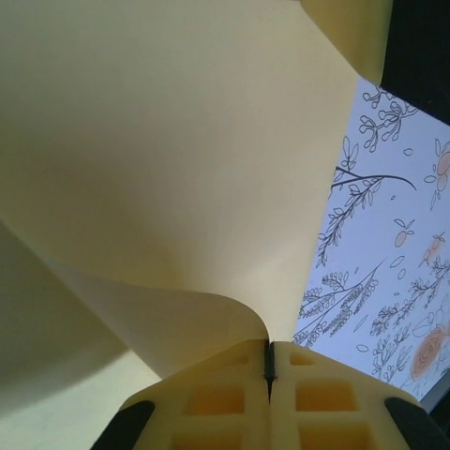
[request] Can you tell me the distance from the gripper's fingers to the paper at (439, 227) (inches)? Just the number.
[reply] 5.5
